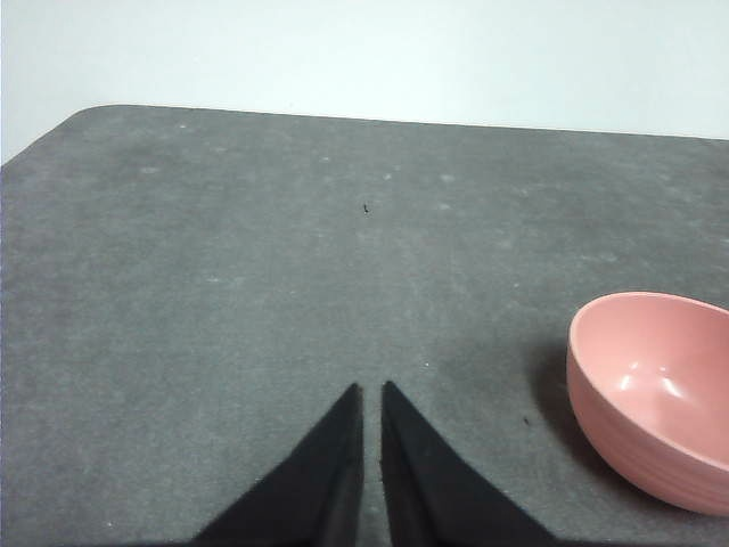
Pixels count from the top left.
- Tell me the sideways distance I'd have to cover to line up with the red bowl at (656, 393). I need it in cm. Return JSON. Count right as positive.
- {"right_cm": 15.6}
